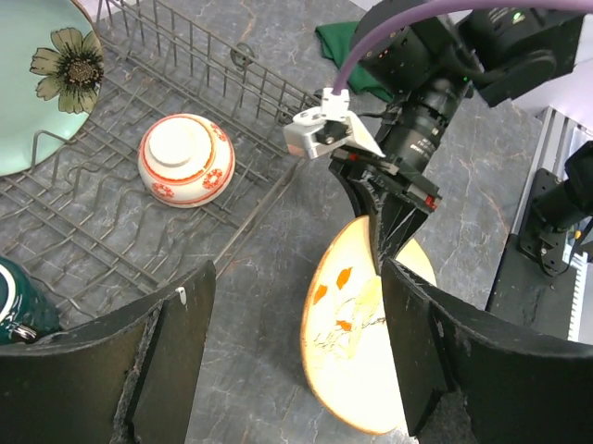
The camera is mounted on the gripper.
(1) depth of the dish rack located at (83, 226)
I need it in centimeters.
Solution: approx. 39.8 cm
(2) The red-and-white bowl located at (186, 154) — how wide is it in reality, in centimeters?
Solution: approx. 10.6 cm
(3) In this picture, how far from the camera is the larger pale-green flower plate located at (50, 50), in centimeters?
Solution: approx. 36.2 cm
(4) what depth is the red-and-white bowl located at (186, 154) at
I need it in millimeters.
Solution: approx. 386 mm
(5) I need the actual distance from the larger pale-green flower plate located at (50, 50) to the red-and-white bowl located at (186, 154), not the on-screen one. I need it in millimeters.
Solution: approx. 167 mm
